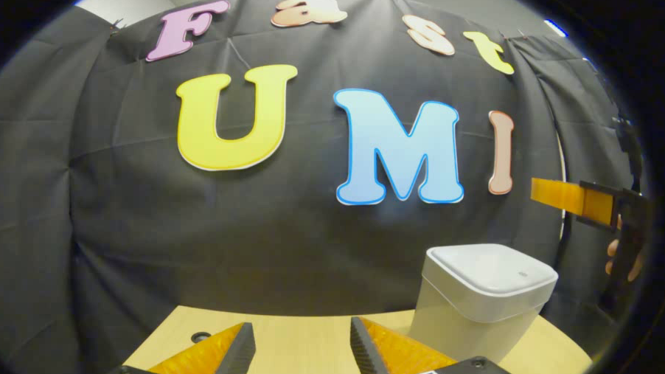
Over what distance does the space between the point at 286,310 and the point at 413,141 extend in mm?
640

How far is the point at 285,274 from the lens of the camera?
1.848 ft

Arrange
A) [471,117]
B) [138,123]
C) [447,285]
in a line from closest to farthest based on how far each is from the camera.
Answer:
[447,285]
[138,123]
[471,117]

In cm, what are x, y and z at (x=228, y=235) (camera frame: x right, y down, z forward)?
(-26.5, 13.7, 54.6)

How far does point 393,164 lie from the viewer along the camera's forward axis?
1.981 feet

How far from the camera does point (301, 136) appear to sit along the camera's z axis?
587 mm

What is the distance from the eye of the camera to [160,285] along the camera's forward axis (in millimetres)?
509

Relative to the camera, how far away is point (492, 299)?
214 millimetres

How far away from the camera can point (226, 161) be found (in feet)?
1.811

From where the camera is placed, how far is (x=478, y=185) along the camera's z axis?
637 millimetres

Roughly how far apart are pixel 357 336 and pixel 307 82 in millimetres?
660

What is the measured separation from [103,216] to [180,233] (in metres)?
0.328

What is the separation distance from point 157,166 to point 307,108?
0.450 m

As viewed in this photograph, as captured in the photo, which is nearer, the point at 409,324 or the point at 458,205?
the point at 409,324

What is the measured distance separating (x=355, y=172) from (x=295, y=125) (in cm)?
20.6

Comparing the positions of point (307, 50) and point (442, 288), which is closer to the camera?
point (442, 288)

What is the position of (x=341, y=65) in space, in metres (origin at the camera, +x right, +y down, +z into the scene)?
(0.041, -0.416, 0.622)

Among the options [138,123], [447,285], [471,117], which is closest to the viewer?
[447,285]

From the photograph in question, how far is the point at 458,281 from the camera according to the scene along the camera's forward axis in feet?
0.919

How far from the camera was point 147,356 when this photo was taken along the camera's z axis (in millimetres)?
268

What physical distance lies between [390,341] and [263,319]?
59.1 cm

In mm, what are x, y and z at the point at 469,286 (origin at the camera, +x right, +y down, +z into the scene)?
(194, 141, 255)

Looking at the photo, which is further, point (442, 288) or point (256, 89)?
point (256, 89)
